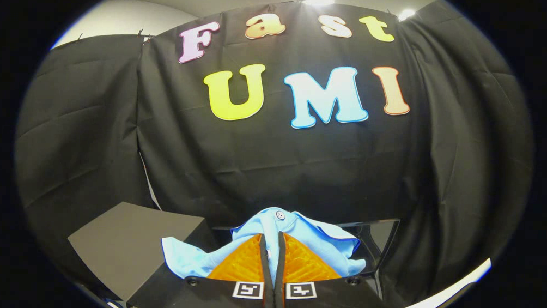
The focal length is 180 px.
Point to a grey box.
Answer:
(130,243)

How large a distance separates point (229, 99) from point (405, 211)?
1237 mm

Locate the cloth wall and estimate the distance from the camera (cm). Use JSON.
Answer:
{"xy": [272, 161], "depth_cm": 84.9}

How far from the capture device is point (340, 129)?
768mm

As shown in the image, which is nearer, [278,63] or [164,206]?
[278,63]

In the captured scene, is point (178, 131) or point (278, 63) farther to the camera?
point (178, 131)

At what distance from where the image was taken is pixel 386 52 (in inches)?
27.17

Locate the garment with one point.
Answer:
(299,231)

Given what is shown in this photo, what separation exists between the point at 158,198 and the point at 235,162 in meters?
0.591

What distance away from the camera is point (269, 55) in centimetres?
79.3

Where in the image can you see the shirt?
[272,227]

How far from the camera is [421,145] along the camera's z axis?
69.2 cm

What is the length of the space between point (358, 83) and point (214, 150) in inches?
31.94

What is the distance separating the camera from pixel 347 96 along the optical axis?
73.4 cm

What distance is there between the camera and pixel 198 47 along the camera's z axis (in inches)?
32.04

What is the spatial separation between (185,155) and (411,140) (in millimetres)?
1231

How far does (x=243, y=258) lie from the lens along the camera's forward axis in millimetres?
91

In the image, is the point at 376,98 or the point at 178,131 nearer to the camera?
the point at 376,98

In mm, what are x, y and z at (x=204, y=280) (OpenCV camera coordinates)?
(-34, 68, 59)

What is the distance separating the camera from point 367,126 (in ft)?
2.452

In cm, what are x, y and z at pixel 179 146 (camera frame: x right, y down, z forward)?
(-51.9, -5.1, 88.6)
